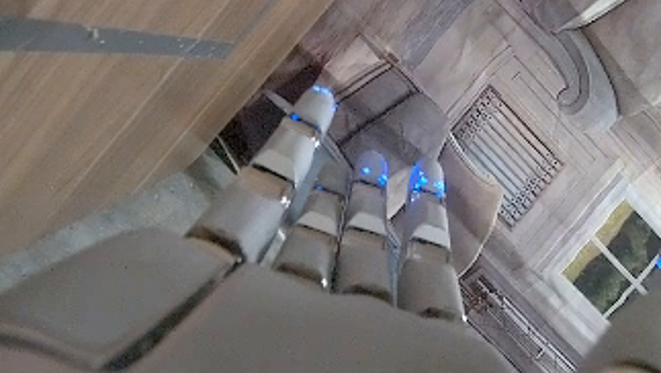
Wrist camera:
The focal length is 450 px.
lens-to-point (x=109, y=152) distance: 0.439 meters
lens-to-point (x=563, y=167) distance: 0.713 meters
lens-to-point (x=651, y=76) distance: 0.606 meters
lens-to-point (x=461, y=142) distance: 0.721 meters
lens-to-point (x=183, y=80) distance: 0.441 meters
